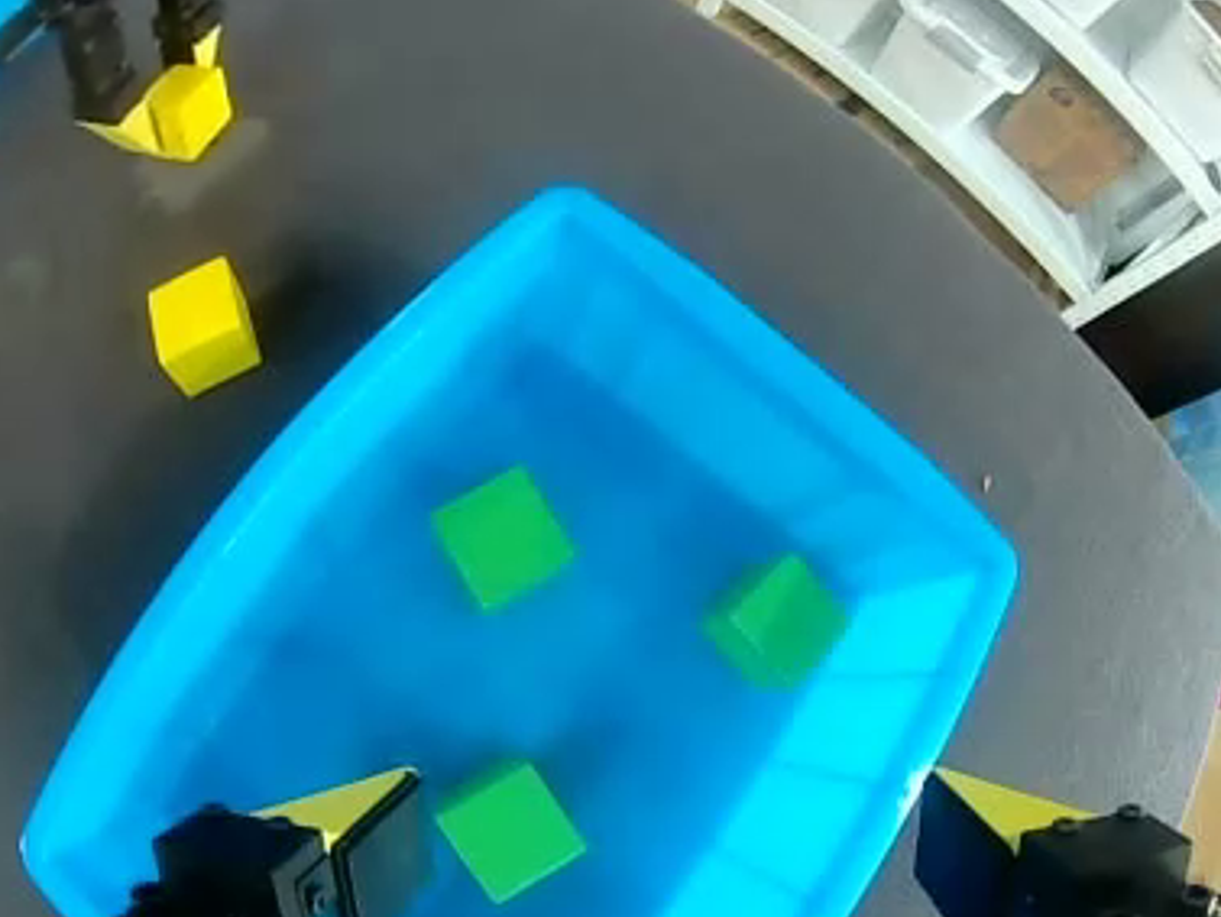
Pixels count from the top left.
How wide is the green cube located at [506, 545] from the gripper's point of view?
2.9 centimetres

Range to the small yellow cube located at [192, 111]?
17.4 centimetres

